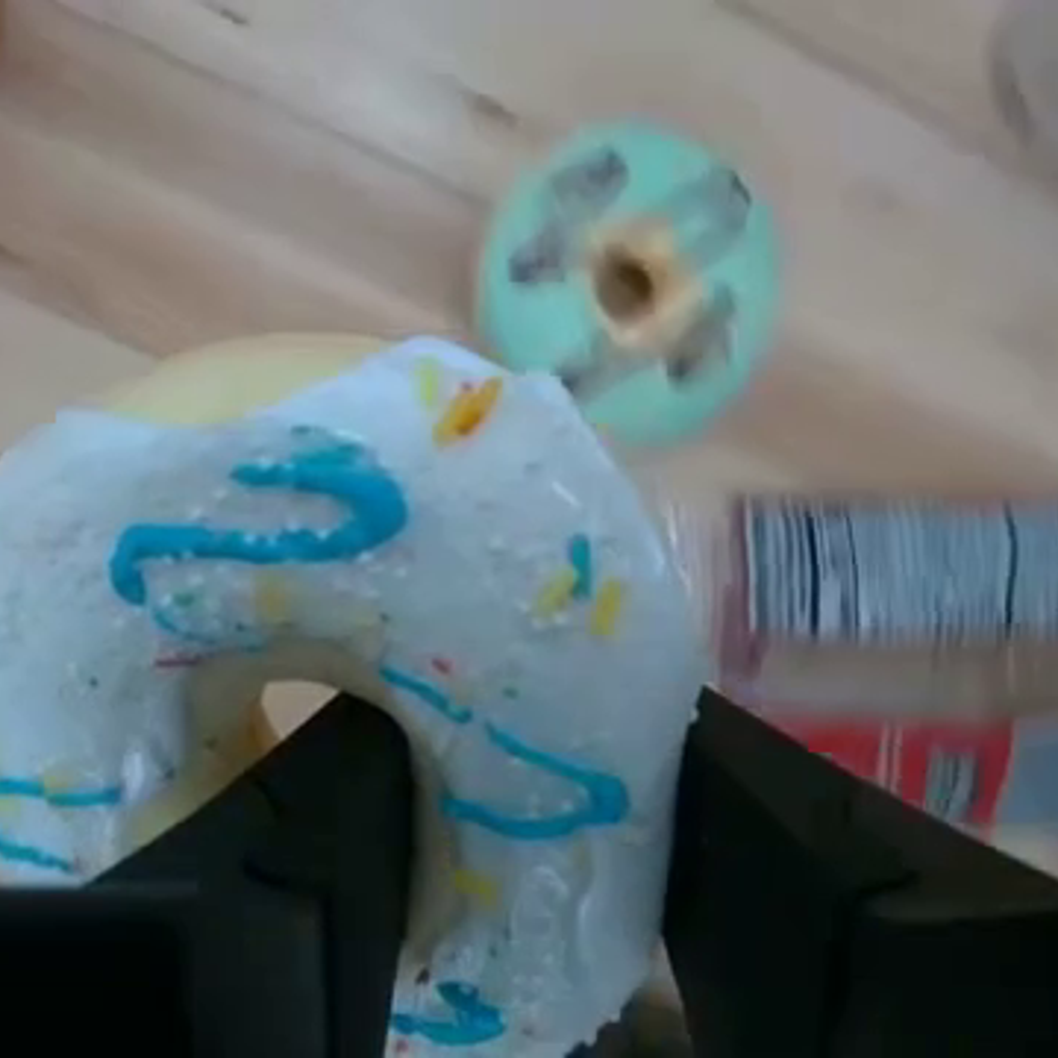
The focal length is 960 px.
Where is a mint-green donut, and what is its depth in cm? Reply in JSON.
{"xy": [630, 174], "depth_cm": 25.1}
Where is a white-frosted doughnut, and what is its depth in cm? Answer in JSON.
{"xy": [383, 542], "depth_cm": 7.9}
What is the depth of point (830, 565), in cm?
29.0
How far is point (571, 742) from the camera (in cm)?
8.2
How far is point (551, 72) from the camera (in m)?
0.27
